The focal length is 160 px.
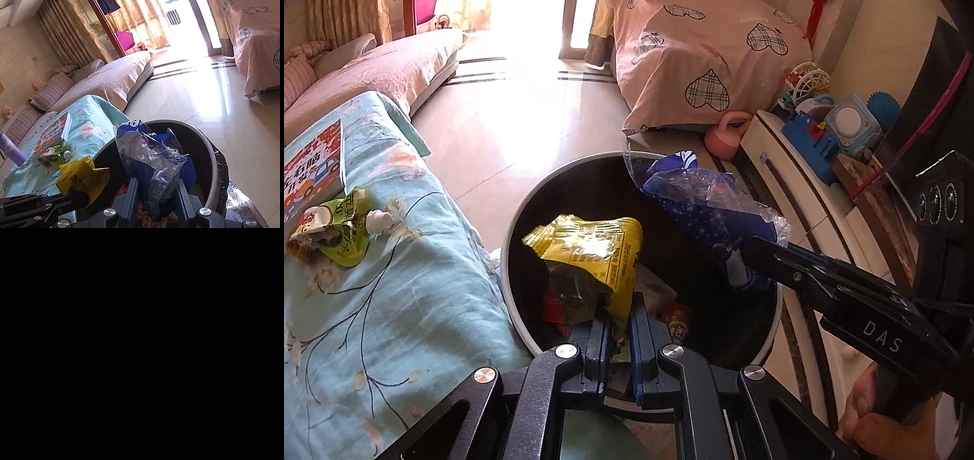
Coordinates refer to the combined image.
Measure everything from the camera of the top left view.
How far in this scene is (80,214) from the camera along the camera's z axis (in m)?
0.170

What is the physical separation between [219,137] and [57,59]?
3130mm

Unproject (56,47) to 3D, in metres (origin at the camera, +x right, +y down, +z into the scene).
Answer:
(-1.635, -1.363, 2.569)

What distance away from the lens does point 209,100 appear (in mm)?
1102

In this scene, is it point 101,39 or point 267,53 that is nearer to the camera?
point 267,53

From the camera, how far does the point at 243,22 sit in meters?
0.807

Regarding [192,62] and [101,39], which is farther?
[101,39]

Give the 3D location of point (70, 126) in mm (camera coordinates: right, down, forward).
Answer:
(-240, 34, 502)

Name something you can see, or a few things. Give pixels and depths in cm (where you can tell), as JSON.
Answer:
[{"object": "bin", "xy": [211, 160], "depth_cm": 13.6}, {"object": "sofa", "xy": [105, 79], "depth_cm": 141.8}, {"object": "purple bottle", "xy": [9, 148]}]

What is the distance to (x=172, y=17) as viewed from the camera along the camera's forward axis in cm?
284.2

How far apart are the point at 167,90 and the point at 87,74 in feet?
4.572

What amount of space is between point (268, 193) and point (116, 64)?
73.39 inches

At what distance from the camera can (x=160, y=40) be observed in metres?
3.293

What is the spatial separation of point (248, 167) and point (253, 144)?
146mm

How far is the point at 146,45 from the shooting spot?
3.427m

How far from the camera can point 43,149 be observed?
1.365ft

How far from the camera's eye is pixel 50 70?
8.491 feet

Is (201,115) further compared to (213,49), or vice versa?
(213,49)
